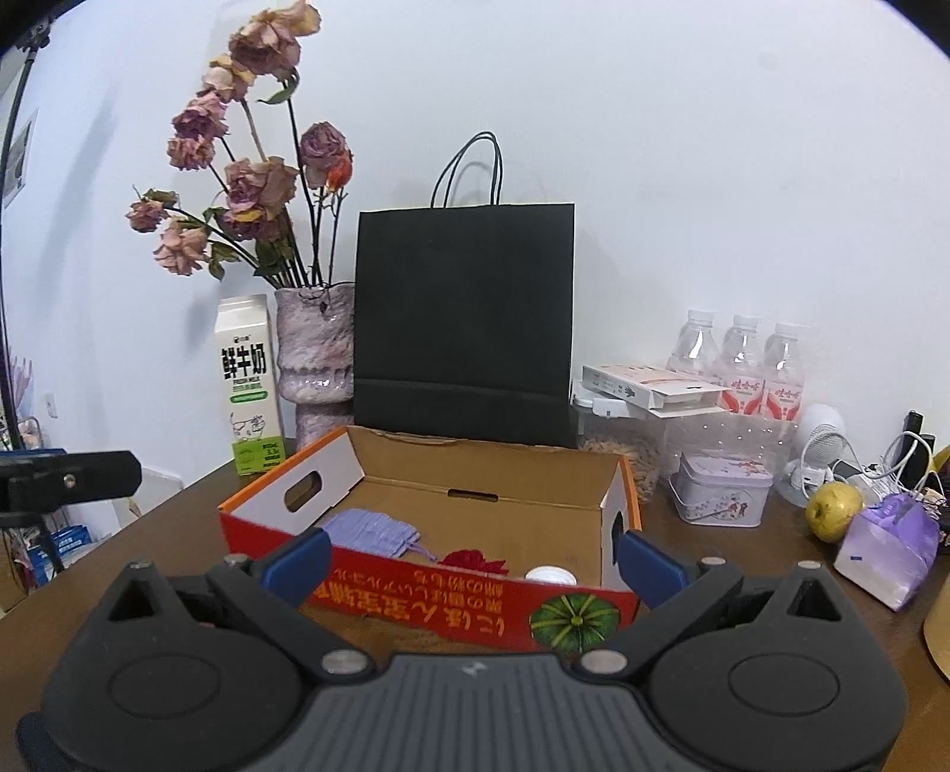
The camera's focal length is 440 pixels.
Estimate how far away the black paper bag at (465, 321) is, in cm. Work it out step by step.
Physical size: about 25.7 cm
Opposite edges: (465, 206), (465, 438)
Size in pixels = 438 - 206 = 232 px
Distance = focal length * physical size / size in pixels = 440 * 25.7 / 232 = 48.7 cm
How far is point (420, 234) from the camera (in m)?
0.450
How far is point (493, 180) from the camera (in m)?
0.506
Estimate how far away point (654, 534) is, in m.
0.424
